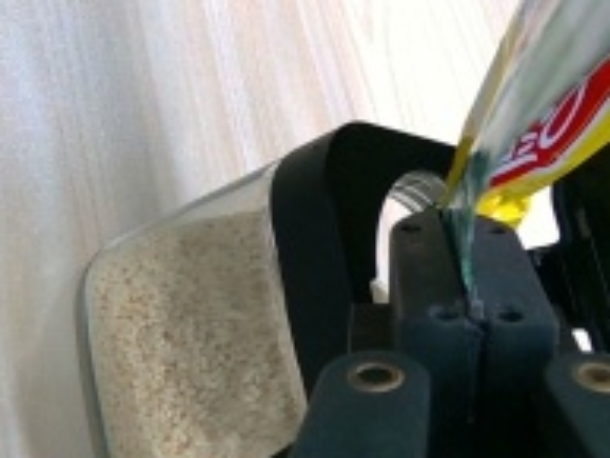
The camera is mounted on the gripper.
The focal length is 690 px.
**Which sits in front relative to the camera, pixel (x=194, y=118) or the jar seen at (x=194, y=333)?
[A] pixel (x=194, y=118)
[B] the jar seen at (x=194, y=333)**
B

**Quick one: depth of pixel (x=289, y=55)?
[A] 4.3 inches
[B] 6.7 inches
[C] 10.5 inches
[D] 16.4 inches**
C

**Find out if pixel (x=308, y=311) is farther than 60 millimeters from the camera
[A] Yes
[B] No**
A

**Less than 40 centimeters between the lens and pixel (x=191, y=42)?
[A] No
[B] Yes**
B

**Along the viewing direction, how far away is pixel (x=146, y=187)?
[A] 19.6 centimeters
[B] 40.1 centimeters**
A

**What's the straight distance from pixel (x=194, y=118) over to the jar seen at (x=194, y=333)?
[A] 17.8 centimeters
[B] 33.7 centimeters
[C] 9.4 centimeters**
C

